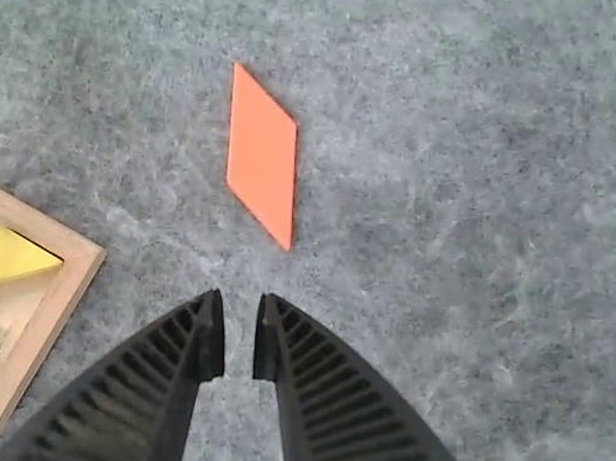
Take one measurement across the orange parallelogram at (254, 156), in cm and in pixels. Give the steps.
Actual span ≈ 2.7 cm
Opposite edges: (226, 155), (297, 158)
Apparent span = sqrt((297 - 226)^2 + (158 - 155)^2) = 71 px
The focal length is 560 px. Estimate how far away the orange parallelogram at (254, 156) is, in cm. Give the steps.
Depth = focal length * actual span / apparent span = 560 * 2.7 / 71 = 21.3 cm
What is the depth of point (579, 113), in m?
0.219
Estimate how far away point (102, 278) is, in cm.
21.2
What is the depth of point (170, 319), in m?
0.116
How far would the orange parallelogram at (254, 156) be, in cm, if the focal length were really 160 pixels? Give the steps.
Depth = focal length * actual span / apparent span = 160 * 2.7 / 71 = 6.1 cm
